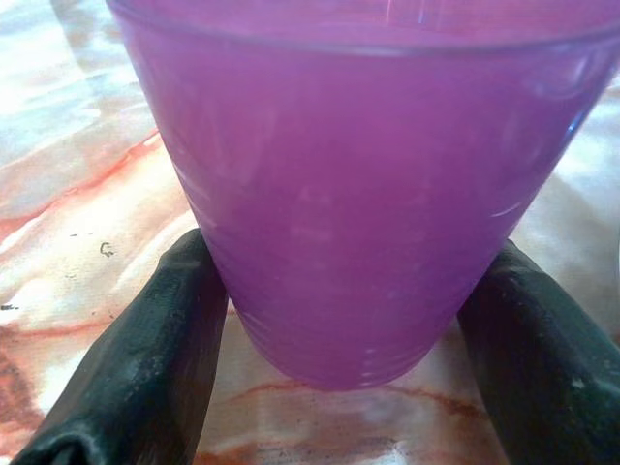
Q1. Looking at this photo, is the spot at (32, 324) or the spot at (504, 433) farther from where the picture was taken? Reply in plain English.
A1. The spot at (32, 324), it's more distant.

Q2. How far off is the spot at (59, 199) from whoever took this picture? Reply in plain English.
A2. Depth: 16.2 cm.

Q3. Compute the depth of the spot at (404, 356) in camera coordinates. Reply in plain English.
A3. Roughly 8.8 cm.

